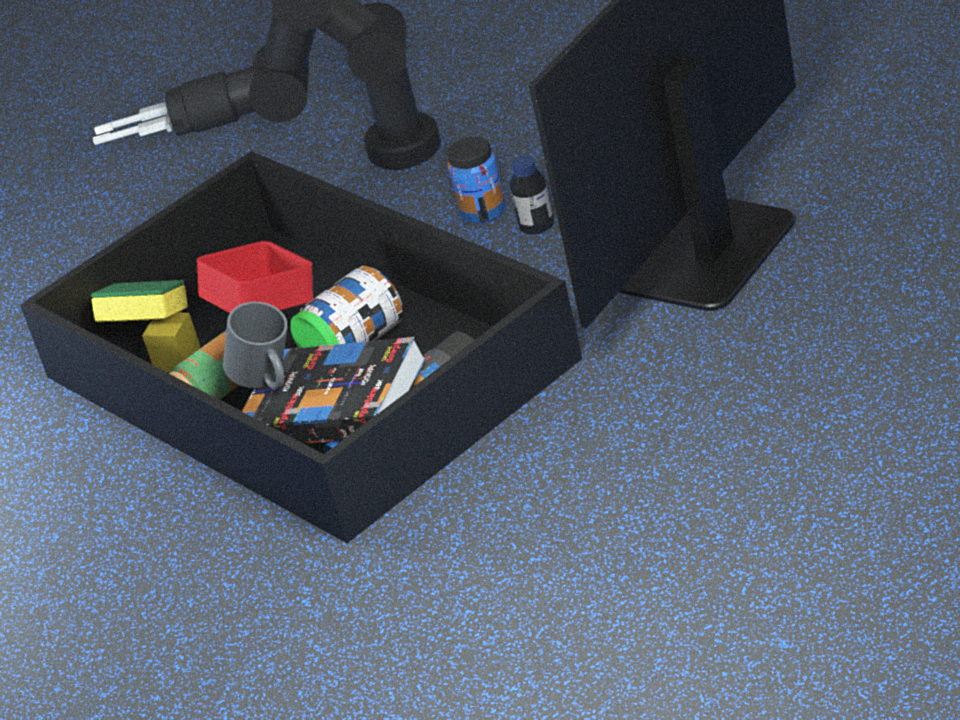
Please compute the straight-line distance between pixel (171,112) and the tray at (255,277).
Around 39 cm.
How far would I have to move to get from pixel (909,251) to the jar at (475,180) in a straight line?
Around 58 cm.
What's the range from the camera to the jar at (475,180)?
Around 329 cm.
Kindly provide the distance between pixel (483,261) and the bottle at (530,197).
Around 22 cm.
How long would a straight line from pixel (345,520) to pixel (954,480) be?
Around 69 cm.
